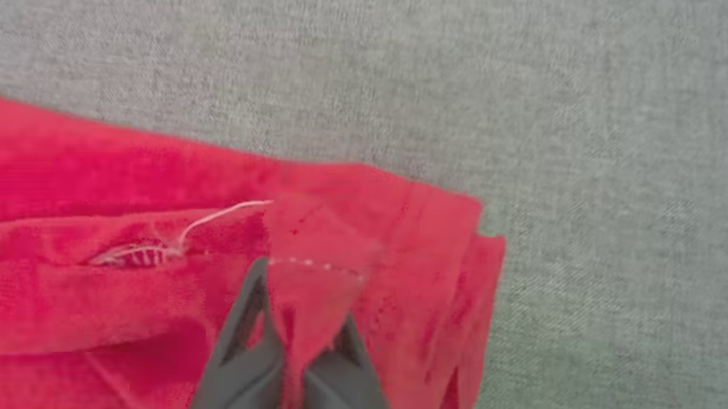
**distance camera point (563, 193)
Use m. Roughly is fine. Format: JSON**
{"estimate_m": 0.17}

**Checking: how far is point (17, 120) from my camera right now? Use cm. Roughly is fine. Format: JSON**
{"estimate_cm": 15}

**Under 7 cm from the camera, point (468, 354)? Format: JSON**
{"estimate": false}

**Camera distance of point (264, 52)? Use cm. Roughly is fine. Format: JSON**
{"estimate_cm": 17}

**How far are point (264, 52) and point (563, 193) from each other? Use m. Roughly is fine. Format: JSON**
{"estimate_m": 0.09}

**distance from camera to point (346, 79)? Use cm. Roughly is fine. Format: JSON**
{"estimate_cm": 17}

